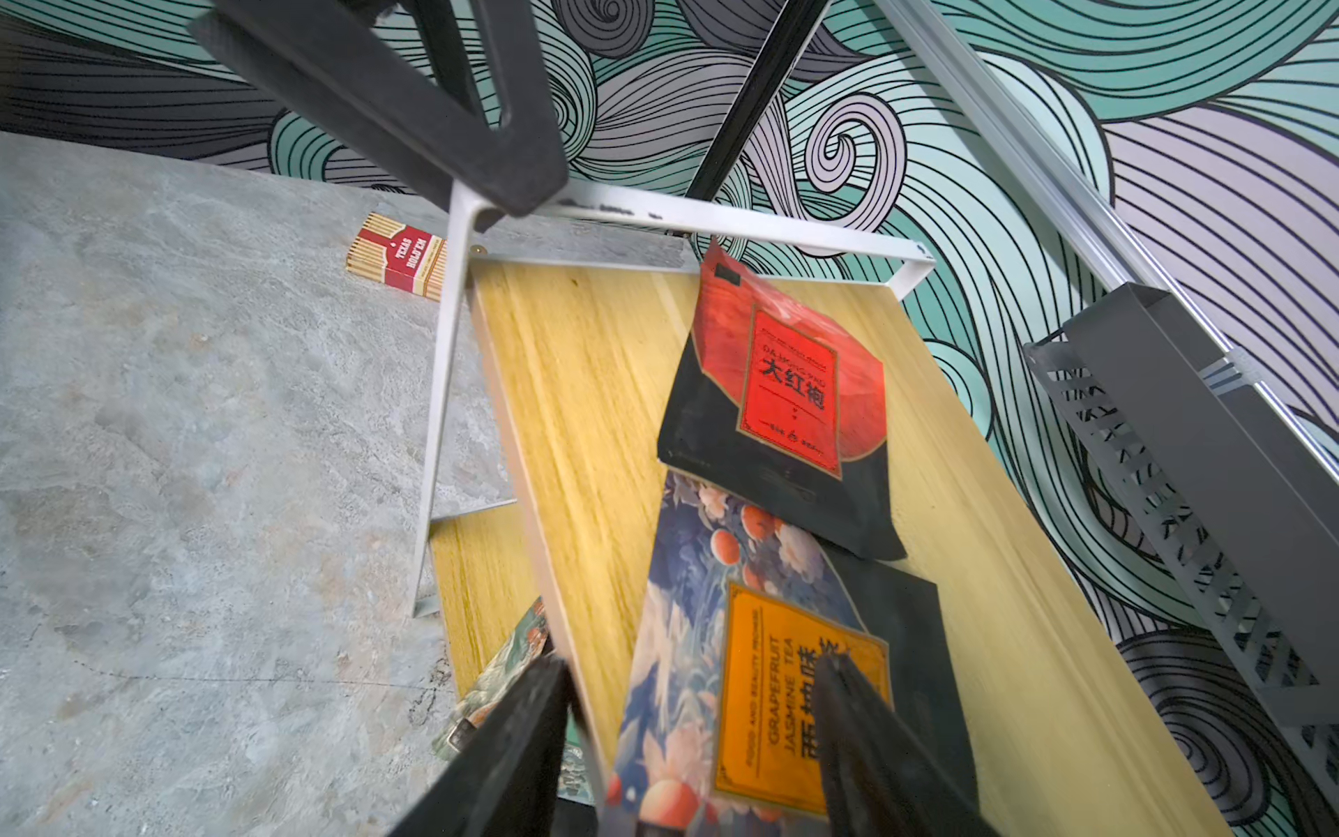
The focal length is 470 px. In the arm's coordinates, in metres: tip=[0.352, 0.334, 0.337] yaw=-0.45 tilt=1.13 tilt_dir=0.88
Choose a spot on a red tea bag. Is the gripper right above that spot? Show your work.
Red tea bag: pixel (789, 391)
Spot straight below the gripper: (684, 681)
Offset right in the picture ≈ 0.035 m
Offset up in the picture ≈ 0.079 m
Picture right, in the arm's axes = (cos(yaw), sin(yaw)) = (cos(-0.45), sin(-0.45)) = (0.900, -0.435)
Picture up, in the arm's axes = (-sin(yaw), cos(yaw)) = (0.435, 0.900)
Move = offset right · picture right + offset up · picture up = 0.035 · (0.900, -0.435) + 0.079 · (0.435, 0.900) = (0.066, 0.056) m
Target = tip + move = (0.352, 0.334) + (0.066, 0.056) = (0.418, 0.390) m
Length of the move = √(0.066² + 0.056²) = 0.087 m
Lined up (within 0.02 m)? 0.087 ≥ 0.02, so no
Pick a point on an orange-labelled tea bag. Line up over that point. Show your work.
Orange-labelled tea bag: pixel (789, 695)
Spot straight below the gripper: (684, 681)
Offset right in the picture ≈ 0.024 m
Offset up in the picture ≈ -0.002 m
Picture right, in the arm's axes = (cos(yaw), sin(yaw)) = (cos(-0.45), sin(-0.45)) = (0.900, -0.435)
Picture up, in the arm's axes = (-sin(yaw), cos(yaw)) = (0.435, 0.900)
Move = offset right · picture right + offset up · picture up = 0.024 · (0.900, -0.435) + (-0.002) · (0.435, 0.900) = (0.021, -0.012) m
Target = tip + move = (0.352, 0.334) + (0.021, -0.012) = (0.373, 0.322) m
Length of the move = √(0.021² + (-0.012)²) = 0.024 m
Already lined up (within 0.02 m)? 0.024 ≥ 0.02, so no
